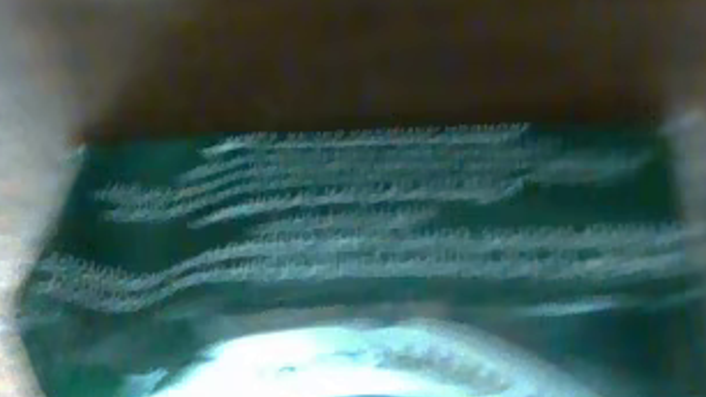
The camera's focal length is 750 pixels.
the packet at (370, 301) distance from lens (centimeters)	6.1
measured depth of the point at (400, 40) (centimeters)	7.0
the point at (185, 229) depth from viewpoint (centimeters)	6.8
